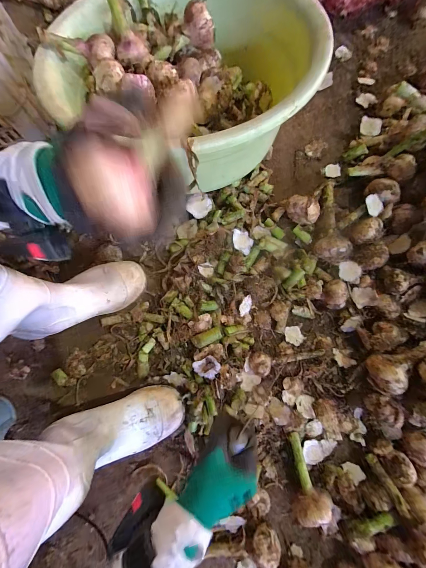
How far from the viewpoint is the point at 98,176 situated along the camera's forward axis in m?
0.159

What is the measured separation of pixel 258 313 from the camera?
494 mm

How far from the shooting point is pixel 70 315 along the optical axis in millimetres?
422

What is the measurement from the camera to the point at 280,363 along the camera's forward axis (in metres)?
0.460

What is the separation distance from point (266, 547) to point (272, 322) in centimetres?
35.8

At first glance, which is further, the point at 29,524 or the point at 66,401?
the point at 66,401

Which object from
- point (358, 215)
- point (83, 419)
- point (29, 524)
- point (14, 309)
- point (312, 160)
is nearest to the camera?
point (29, 524)

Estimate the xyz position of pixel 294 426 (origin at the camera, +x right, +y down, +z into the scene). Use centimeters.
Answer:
(14.6, 25.4, 43.9)

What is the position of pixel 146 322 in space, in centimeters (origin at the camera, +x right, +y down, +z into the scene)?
(-12.9, 7.4, 48.1)

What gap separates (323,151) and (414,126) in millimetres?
161

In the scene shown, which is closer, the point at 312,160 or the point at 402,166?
the point at 402,166

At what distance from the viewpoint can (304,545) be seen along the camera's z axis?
17.10 inches

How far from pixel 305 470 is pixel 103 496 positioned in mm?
366

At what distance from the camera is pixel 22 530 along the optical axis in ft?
0.593

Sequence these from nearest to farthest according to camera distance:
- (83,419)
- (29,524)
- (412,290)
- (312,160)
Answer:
(29,524), (83,419), (412,290), (312,160)

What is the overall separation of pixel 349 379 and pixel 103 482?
19.59 inches

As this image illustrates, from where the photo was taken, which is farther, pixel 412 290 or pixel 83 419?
pixel 412 290

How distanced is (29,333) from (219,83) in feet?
1.750

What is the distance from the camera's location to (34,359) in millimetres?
493

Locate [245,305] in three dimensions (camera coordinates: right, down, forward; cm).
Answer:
(6.4, 4.1, 48.1)

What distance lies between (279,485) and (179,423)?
21.9 centimetres

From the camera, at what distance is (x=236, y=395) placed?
17.52 inches

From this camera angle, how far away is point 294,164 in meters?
0.565
